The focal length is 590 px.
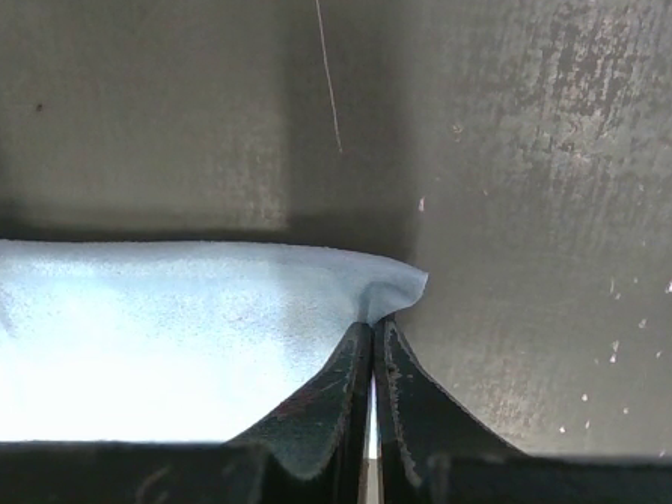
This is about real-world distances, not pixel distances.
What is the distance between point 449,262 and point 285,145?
0.047 metres

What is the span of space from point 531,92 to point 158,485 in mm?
108

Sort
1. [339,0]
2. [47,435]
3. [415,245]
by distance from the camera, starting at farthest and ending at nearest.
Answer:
[47,435] → [415,245] → [339,0]

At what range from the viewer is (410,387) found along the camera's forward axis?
0.324 feet

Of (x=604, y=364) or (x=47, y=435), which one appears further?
(x=47, y=435)

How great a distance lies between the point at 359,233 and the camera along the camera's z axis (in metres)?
0.138

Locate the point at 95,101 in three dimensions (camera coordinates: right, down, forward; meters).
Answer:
(-0.051, -0.032, 0.130)

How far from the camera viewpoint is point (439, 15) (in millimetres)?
113

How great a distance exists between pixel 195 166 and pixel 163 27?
0.096ft

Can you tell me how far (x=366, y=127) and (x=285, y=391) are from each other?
0.251 ft

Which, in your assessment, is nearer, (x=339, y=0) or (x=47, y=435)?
(x=339, y=0)

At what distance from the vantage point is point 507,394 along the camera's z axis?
0.515 ft

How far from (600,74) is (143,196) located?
4.05 inches

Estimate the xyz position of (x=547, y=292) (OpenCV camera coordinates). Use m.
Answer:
(0.052, 0.010, 0.140)

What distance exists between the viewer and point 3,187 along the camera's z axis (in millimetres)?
142

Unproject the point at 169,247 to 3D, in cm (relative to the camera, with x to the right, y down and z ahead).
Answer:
(-3.9, -0.1, 14.4)

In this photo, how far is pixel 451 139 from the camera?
0.125 m

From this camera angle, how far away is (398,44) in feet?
0.382

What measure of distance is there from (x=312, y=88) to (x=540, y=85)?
4.7 centimetres

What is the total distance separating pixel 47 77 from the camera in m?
0.128

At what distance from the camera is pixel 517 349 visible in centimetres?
14.9

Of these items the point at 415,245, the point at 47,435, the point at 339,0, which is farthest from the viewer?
the point at 47,435

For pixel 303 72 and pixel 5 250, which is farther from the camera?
pixel 5 250
